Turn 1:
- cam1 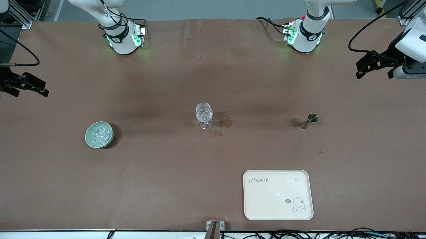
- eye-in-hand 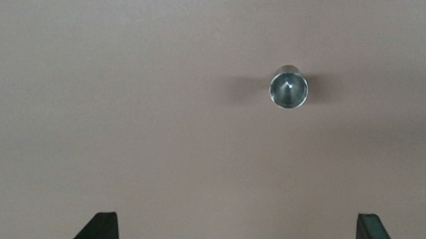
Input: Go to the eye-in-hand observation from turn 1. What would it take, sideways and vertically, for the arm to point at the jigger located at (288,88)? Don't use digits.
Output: right by four centimetres / up by three centimetres
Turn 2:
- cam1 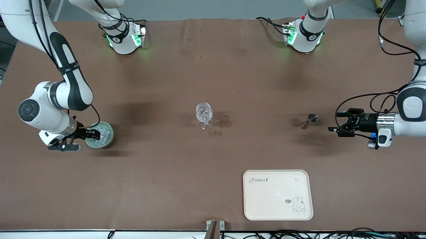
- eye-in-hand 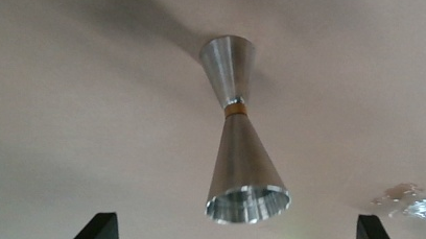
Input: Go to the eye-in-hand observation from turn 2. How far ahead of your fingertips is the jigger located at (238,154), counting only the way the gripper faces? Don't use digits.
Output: six centimetres
